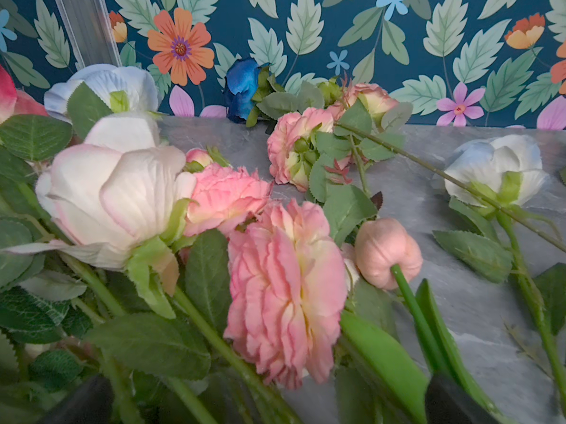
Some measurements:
If this image were mirrored left-to-right, would the close pink rosebud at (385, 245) then be to the right or left of the pink rose at (286, 265)?
=> left
If the image were wrongly displayed as its mirror image, which way would one look from the pink rose at (286, 265) to find the close pink rosebud, right or left?
=> left
